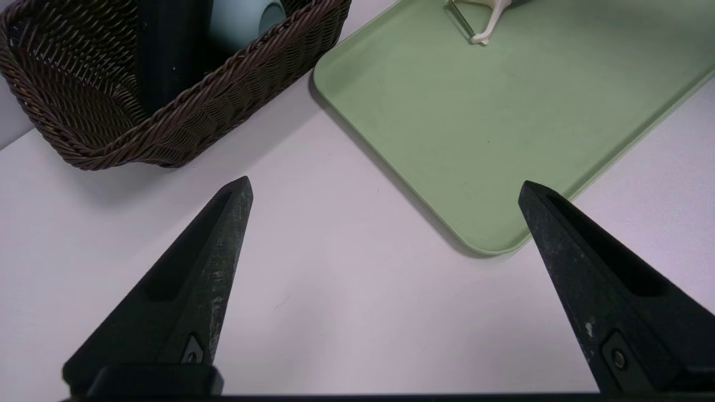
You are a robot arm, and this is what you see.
> Does the black pouch at (172, 49) sit beyond the 65 centimetres mark from the camera? Reply YES or NO.
NO
> How far from the camera would you say the tray at (475, 140) is? Reply in plain English.
33.8 centimetres or so.
> Report the depth value at the blue-grey cup at (239, 19). Reply in plain English.
Roughly 32.0 centimetres from the viewpoint.
> Distance between the blue-grey cup at (239, 19) and pixel (434, 114) please
Reply in plain English.
That's roughly 19.9 centimetres.
> Can you tell how far pixel (86, 28) is from the camera? Reply in plain English.
34.5 centimetres.
> Find the distance between pixel (163, 280) and the camera. Reply in plain English.
I'd say 7.9 centimetres.
> Determine the distance from the tray at (475, 140) to pixel (477, 149). Reply in plain English.
Around 0.9 centimetres, point to point.
> Check if pixel (434, 114) is closer to camera than pixel (499, 298). Reply YES or NO.
NO
